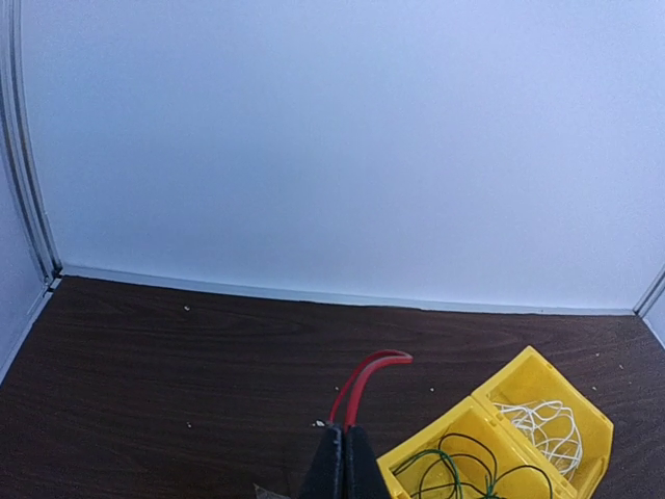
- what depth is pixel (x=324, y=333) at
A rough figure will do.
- approx. 0.42 m
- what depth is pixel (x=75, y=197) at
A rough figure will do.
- approx. 0.36 m
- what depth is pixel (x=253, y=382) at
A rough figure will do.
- approx. 0.34 m
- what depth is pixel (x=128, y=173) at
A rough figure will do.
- approx. 0.36 m
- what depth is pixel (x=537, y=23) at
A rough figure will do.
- approx. 0.29 m
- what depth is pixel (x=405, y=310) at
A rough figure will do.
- approx. 0.48 m
